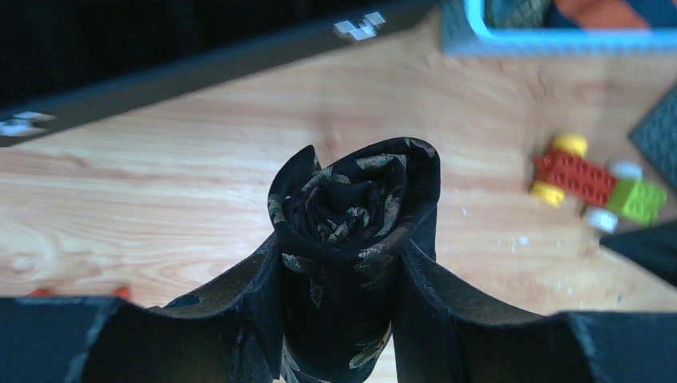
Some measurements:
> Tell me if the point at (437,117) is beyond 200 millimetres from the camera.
yep
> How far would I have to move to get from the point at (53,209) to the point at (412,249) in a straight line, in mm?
roughly 322 millimetres
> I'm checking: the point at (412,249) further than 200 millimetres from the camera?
nope
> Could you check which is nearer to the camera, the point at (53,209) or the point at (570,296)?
the point at (53,209)
